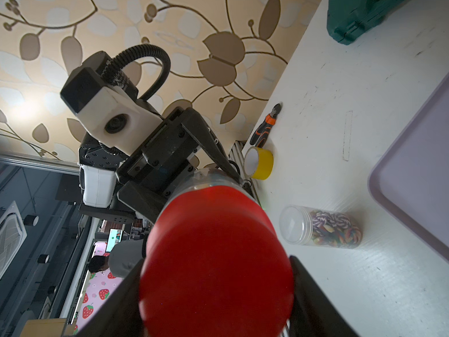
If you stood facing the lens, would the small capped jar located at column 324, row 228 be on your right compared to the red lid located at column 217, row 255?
no
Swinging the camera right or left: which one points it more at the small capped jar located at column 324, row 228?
right
